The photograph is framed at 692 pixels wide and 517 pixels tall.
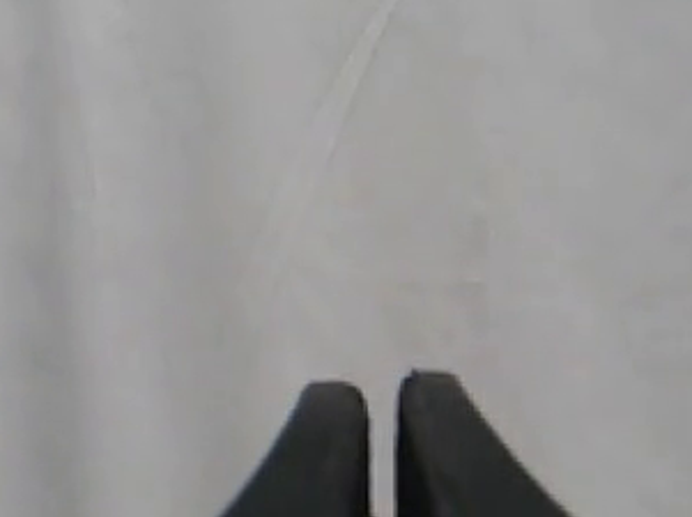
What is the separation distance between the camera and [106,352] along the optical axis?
2.888 ft

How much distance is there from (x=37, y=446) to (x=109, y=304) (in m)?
0.128

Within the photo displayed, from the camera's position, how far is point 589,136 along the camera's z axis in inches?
30.29

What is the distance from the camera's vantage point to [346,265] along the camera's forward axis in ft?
2.694

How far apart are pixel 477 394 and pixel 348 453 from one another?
70.2 centimetres

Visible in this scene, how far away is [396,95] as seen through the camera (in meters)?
0.812

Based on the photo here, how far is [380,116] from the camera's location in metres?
0.815

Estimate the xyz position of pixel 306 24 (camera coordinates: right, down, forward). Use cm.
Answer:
(-2.9, -17.5, 83.6)

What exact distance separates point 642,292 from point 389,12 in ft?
0.877

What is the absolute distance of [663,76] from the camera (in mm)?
756

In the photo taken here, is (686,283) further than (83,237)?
No

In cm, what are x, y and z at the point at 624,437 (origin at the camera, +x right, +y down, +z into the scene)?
(18.4, 11.8, 76.2)

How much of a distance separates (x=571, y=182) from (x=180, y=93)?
1.002ft

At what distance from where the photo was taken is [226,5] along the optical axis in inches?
33.65

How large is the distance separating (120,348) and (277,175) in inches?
7.20

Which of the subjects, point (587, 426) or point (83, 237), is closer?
point (587, 426)

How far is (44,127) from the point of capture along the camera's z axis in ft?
2.952

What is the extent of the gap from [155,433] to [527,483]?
2.636 ft

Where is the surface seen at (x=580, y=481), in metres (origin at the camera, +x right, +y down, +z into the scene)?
(0.157, 0.149, 0.771)

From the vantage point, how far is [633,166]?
2.494ft

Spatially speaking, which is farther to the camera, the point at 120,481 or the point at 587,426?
the point at 120,481
